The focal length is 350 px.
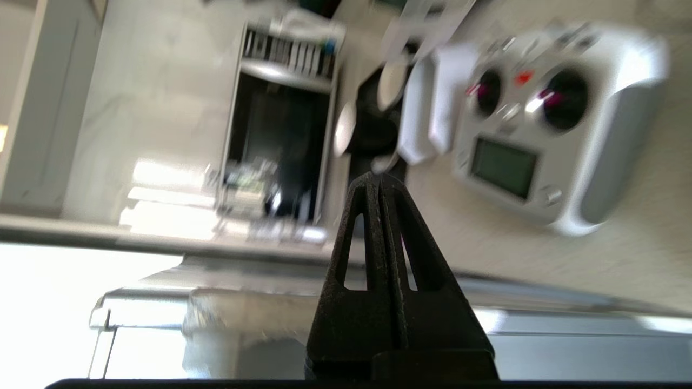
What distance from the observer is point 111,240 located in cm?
61.9

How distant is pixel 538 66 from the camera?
1.063 feet

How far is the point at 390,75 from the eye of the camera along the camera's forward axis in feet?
2.099

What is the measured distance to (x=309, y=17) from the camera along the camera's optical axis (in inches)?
43.34

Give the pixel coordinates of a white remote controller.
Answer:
(540, 119)

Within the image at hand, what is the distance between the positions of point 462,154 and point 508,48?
0.123 metres

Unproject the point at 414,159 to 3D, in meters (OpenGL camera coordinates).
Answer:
(0.104, 0.054, -0.529)

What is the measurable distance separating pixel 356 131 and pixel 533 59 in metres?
0.320

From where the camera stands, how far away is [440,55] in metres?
0.476

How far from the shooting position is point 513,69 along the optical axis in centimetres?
35.3

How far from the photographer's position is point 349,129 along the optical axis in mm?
633

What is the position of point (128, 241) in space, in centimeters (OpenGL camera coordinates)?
(-39.3, -8.2, -63.1)

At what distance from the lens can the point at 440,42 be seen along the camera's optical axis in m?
0.508
